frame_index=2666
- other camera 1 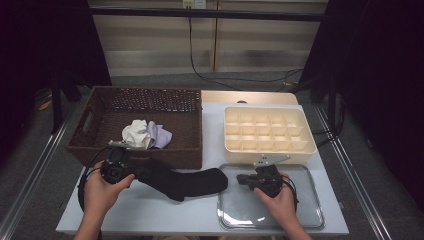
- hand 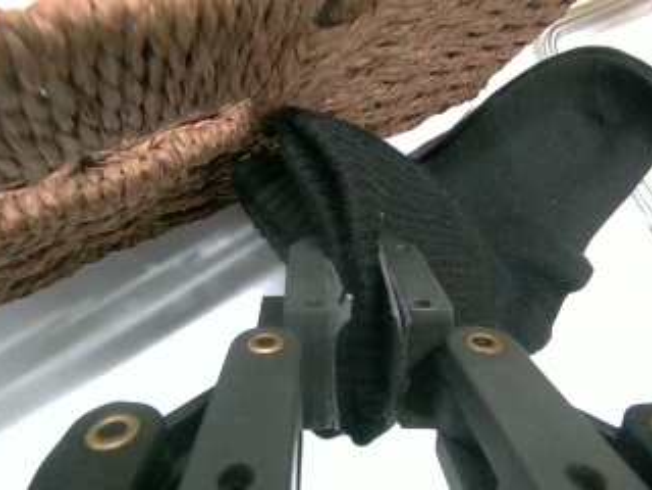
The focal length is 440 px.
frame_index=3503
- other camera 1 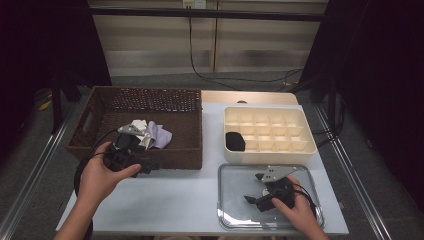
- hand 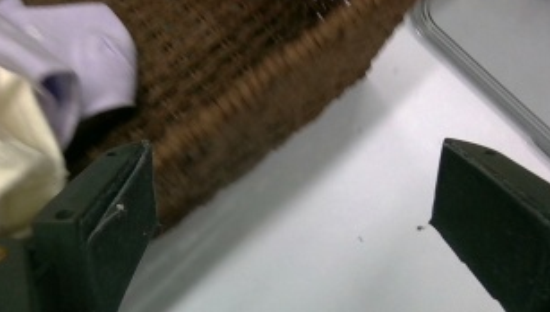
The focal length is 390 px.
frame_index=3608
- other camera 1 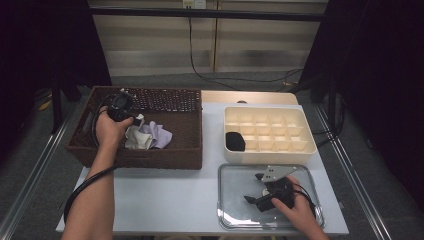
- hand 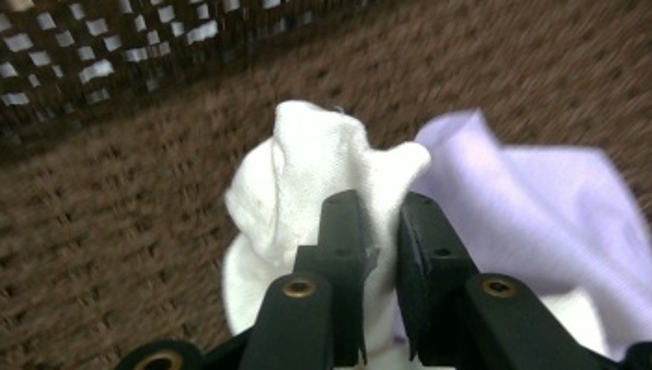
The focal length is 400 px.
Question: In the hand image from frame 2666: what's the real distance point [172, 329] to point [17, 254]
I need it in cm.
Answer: 5.4 cm.

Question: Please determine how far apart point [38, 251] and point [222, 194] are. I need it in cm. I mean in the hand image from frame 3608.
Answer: 7.7 cm.

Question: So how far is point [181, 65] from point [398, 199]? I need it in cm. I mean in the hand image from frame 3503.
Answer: 15.5 cm.

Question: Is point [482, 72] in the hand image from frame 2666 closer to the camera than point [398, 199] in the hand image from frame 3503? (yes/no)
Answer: Yes.

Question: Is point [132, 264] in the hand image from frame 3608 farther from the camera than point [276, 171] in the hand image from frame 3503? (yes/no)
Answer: No.

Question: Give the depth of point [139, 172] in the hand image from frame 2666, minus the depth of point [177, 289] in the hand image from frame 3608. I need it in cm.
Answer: -6.5 cm.

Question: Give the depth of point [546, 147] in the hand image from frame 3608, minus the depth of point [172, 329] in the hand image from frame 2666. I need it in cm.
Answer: 2.9 cm.

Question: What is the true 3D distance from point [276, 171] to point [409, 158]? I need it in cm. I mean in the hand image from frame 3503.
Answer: 8.5 cm.

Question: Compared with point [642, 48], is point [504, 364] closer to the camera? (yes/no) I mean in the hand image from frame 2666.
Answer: Yes.

